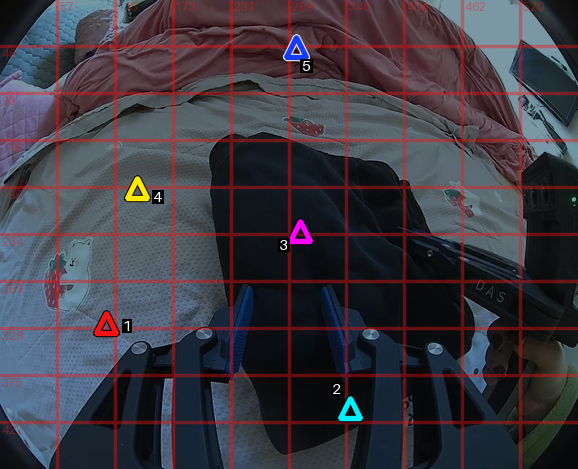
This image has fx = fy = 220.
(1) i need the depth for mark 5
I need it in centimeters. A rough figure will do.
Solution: around 35cm
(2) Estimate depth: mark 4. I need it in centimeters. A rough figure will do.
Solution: around 22cm
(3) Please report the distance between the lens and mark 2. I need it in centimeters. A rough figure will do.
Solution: around 9cm
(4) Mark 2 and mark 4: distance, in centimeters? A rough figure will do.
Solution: around 29cm
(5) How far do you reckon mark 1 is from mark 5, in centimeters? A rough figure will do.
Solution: around 57cm
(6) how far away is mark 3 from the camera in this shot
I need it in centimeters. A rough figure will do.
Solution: around 14cm
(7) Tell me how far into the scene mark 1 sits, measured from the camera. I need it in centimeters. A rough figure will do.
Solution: around 14cm
